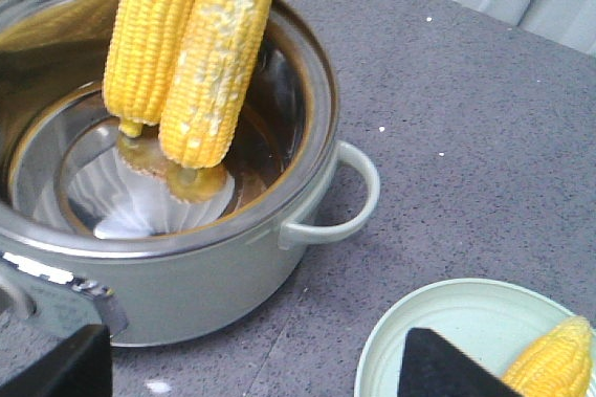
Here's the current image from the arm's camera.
In the wrist image, what vertical offset does the corn at (x=224, y=28) have from the end effector's pointing axis?
[A] down: 2.9 inches
[B] up: 2.9 inches
[B] up: 2.9 inches
How far does the camera sit from the white plate?
[A] 14.9 inches
[B] 56.6 inches
[C] 29.1 inches
[A] 14.9 inches
Is the white plate on the left or right of the gripper as seen in the photo?
[A] left
[B] right
[B] right
How far is the corn at (x=224, y=28) displaced sideways from the gripper fingers?
Left: 0.8 inches.
How far away along the pointing direction is the corn at (x=224, y=28) from the gripper fingertips?
[A] 20.3 inches
[B] 9.2 inches
[C] 4.2 inches
[D] 44.5 inches
[B] 9.2 inches
